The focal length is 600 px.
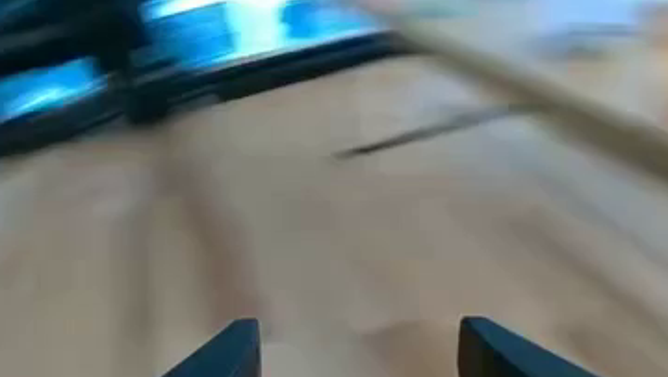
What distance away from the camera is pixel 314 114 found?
635 mm

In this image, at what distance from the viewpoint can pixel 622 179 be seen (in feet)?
1.45

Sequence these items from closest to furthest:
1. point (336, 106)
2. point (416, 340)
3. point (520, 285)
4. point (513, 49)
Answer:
point (513, 49) → point (416, 340) → point (520, 285) → point (336, 106)

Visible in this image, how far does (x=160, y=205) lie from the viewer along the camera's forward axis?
1.636 feet

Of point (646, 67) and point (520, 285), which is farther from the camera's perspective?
point (520, 285)

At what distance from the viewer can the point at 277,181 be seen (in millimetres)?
510

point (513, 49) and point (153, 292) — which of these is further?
point (153, 292)

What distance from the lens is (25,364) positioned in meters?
0.34

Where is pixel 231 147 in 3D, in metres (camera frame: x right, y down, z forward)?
(-0.100, -0.039, 0.585)

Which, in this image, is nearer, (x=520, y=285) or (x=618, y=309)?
(x=618, y=309)

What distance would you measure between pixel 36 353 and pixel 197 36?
0.48 meters

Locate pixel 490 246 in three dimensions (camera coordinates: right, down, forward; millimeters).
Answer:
(101, 38, 390)

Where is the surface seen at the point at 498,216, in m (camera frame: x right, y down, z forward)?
(0.114, 0.020, 0.421)

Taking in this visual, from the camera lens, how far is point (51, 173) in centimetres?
58.4

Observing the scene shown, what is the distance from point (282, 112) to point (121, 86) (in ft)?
0.68

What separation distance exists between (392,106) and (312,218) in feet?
0.70

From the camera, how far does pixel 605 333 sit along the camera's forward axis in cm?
31.0

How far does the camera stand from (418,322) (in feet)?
1.10

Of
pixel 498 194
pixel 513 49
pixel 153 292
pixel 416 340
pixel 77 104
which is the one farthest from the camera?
pixel 77 104

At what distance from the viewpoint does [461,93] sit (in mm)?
628

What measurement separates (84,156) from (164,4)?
21.3 centimetres

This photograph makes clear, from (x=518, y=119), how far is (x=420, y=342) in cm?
30.1

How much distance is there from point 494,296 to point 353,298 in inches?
3.24
